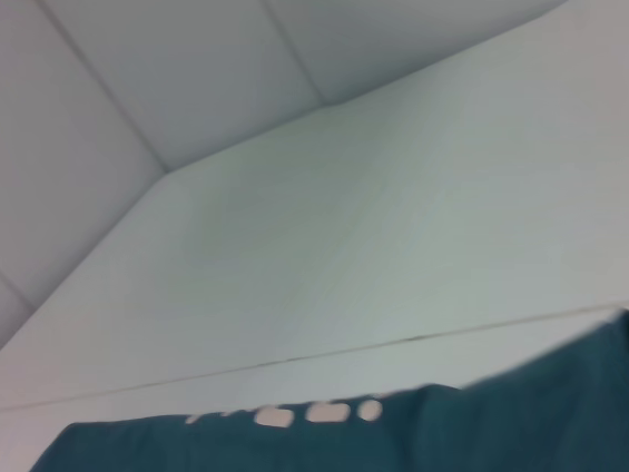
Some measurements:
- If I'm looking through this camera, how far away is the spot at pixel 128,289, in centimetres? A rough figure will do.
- 88 cm.
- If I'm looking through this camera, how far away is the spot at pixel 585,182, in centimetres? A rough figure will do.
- 52 cm.
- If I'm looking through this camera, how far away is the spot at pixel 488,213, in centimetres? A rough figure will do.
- 56 cm.
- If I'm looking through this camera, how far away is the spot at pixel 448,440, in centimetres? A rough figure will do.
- 38 cm.
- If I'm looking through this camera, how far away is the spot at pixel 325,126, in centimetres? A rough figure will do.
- 99 cm.
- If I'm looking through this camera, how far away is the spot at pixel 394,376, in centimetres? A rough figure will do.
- 46 cm.
